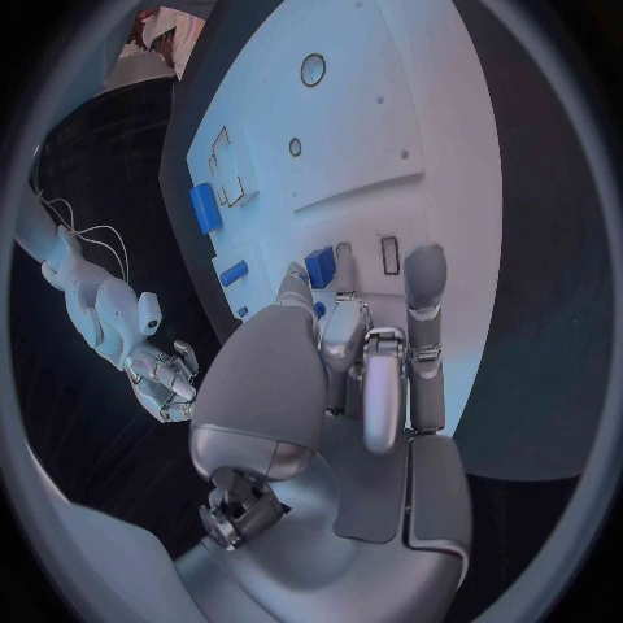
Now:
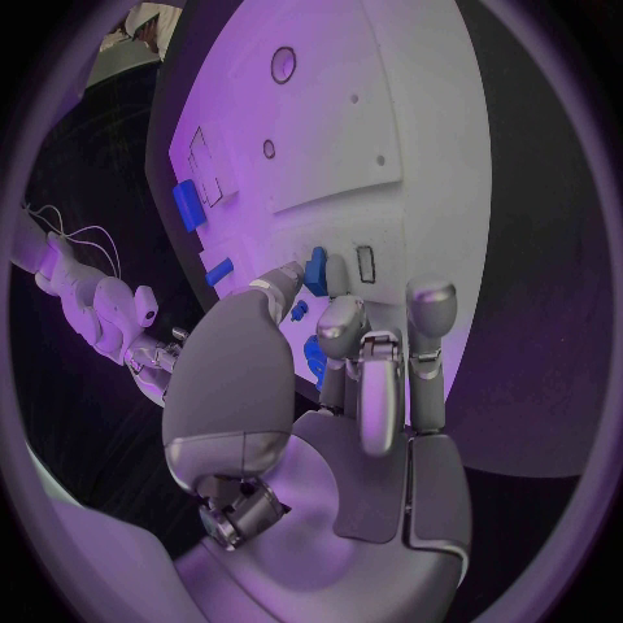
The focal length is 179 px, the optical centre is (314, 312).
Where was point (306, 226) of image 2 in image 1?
[330, 221]
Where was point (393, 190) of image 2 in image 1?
[416, 182]
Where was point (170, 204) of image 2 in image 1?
[183, 210]
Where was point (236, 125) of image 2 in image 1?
[261, 126]
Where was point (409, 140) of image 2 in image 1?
[428, 137]
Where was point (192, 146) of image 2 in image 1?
[215, 146]
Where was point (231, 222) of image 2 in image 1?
[249, 224]
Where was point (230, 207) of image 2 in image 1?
[249, 208]
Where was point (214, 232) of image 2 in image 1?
[229, 236]
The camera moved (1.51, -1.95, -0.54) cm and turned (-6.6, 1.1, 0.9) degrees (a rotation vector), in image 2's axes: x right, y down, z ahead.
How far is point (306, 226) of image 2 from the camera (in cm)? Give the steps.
Same point in image 1: (330, 221)
Lens distortion: too large to triangulate
Depth ≈ 13.5 cm
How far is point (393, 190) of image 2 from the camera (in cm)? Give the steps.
Same point in image 1: (416, 182)
Lens distortion: too large to triangulate
Depth ≈ 9.1 cm
